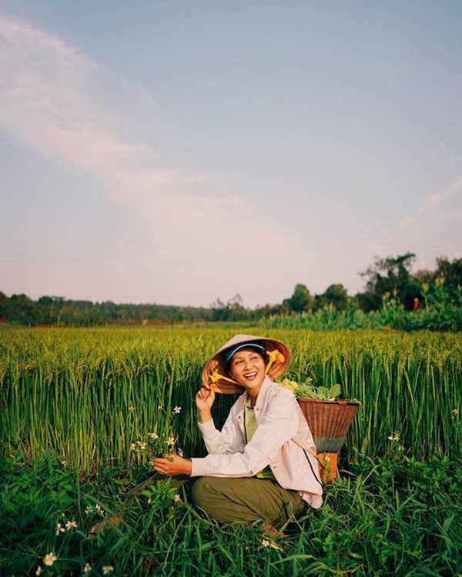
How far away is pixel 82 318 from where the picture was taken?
18.8 meters

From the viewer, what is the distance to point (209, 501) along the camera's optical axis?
3.01m

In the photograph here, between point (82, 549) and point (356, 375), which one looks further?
point (356, 375)

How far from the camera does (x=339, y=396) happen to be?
4516 millimetres

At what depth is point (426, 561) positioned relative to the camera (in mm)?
2795

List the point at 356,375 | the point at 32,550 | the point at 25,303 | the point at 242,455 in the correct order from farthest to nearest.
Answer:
the point at 25,303, the point at 356,375, the point at 242,455, the point at 32,550

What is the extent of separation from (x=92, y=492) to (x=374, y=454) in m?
2.02

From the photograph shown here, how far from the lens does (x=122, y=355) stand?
4586 millimetres

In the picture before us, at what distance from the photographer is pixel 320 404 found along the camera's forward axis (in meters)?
3.57

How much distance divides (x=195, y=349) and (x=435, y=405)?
77.1 inches

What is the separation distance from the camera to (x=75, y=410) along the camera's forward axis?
448cm

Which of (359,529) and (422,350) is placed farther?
(422,350)

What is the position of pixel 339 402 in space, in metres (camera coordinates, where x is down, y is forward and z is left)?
(0.71, 3.58, -0.67)

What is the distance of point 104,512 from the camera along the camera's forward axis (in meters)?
3.37

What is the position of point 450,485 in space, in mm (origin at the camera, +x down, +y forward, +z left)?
(1205, 3516, -1346)

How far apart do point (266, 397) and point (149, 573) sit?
109cm

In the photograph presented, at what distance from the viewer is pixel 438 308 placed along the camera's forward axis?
14.8 metres

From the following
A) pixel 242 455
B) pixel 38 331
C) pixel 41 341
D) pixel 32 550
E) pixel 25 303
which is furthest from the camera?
pixel 25 303

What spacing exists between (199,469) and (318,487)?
2.25 ft

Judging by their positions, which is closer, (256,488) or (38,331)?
(256,488)

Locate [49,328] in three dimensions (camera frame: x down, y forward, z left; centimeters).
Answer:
(111, 1609, 508)

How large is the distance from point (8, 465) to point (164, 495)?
160 cm

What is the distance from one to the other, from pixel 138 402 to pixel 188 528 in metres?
1.64
